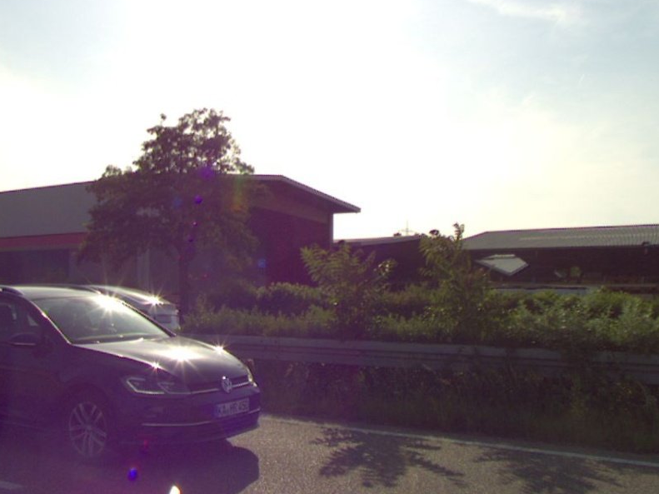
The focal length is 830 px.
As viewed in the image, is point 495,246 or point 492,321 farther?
point 495,246

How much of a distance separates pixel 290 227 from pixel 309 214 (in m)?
5.42

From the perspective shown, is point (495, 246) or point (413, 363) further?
point (495, 246)

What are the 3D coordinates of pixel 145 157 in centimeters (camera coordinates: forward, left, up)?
(3970, 894, 431)

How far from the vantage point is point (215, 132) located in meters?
40.6

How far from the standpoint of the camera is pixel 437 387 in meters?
9.88

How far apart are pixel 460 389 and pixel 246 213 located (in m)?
31.9

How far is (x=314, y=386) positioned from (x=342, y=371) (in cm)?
40

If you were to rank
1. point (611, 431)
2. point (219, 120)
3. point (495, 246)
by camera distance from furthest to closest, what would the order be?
point (495, 246)
point (219, 120)
point (611, 431)

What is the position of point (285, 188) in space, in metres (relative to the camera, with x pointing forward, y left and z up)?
(64.25, 3.52, 4.36)

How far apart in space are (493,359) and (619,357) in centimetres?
127

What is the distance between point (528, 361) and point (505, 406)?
1.79 feet

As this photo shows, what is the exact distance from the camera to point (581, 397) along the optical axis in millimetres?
8970

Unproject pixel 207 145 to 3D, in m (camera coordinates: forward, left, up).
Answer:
(38.30, 5.65, 4.58)

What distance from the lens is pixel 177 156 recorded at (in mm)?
43090

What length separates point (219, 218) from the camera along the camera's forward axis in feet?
119

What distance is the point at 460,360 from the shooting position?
983 cm

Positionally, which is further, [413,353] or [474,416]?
[413,353]

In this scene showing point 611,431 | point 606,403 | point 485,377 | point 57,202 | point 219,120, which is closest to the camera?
point 611,431

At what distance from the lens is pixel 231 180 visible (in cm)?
3770

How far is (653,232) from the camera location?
69.0 m

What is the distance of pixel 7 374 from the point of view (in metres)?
7.31

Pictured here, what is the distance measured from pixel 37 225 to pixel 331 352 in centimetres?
5120
